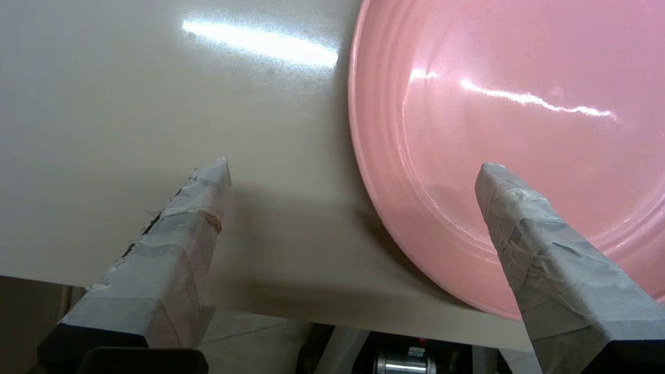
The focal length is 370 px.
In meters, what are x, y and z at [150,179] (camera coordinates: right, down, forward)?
(-0.081, -0.003, 0.158)

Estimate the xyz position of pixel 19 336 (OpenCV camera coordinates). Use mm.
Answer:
(-752, 359, 835)

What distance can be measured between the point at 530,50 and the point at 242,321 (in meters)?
1.108

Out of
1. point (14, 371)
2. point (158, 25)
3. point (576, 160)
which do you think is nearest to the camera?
point (158, 25)

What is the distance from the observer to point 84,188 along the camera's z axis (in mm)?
155

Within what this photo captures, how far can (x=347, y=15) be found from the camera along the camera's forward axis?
0.159m

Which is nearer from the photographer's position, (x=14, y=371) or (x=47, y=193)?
(x=47, y=193)

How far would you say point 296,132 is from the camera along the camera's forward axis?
163 millimetres

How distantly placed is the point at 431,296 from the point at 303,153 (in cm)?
9.5

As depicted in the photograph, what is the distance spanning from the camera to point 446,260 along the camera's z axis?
15.9 cm

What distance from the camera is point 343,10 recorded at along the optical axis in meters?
0.158

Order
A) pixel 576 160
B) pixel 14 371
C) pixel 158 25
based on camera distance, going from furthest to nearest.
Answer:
1. pixel 14 371
2. pixel 576 160
3. pixel 158 25

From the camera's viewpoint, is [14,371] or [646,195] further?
[14,371]

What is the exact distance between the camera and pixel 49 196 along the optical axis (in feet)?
0.504

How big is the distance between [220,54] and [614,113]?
0.616ft

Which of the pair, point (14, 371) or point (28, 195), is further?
point (14, 371)

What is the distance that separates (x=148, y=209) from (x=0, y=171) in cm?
6.3

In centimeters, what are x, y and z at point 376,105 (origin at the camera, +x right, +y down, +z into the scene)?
(1.8, -3.4, 15.3)

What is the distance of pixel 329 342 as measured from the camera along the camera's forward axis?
91.0 centimetres

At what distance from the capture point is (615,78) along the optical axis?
176mm

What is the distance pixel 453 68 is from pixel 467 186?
0.054 metres

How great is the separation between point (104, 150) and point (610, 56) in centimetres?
23.7

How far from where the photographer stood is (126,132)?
0.506ft
